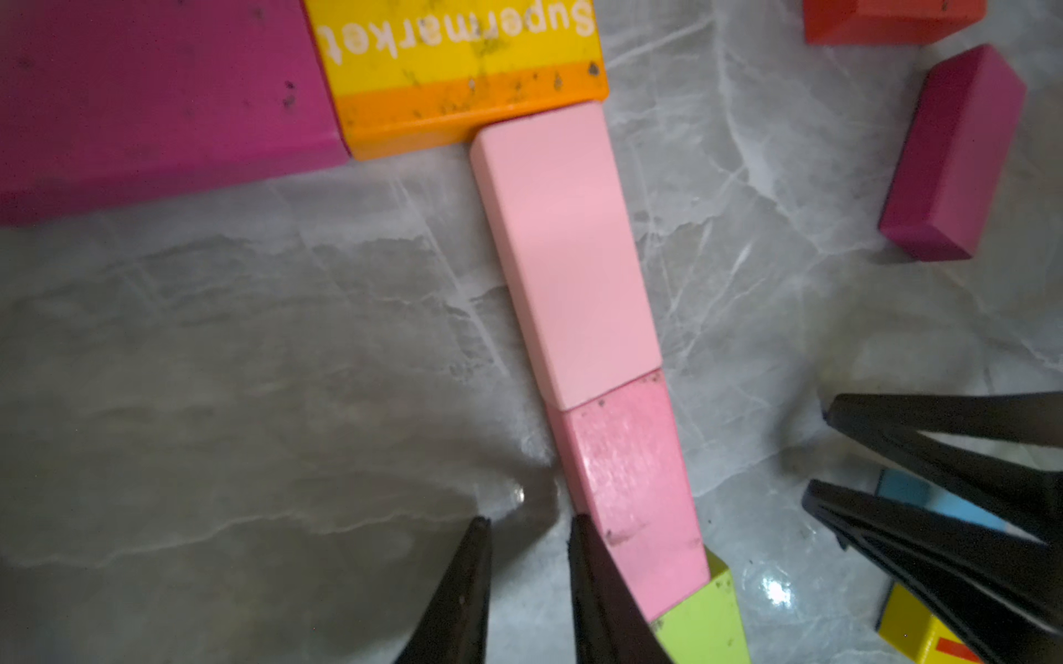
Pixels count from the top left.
I need the width of the pale pink block at <544, 164>.
Answer: 31 millimetres
Please tell me the depth of the Supermarket block at <440, 67> as seen from the camera.
a. 73 millimetres
b. 45 millimetres
Answer: a. 73 millimetres
